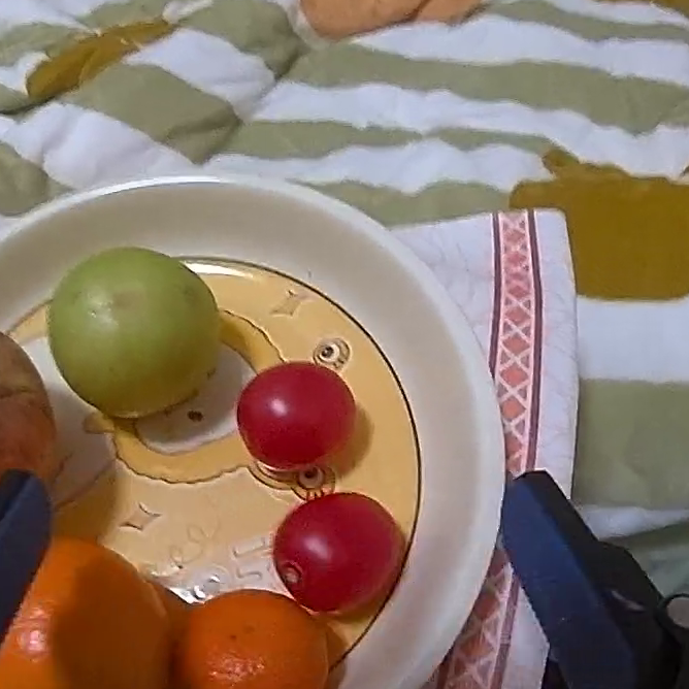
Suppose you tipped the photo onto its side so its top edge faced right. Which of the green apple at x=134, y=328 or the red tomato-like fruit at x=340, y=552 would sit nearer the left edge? the red tomato-like fruit
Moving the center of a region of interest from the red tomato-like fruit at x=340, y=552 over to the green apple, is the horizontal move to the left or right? left
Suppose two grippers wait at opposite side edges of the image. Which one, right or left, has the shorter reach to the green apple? left
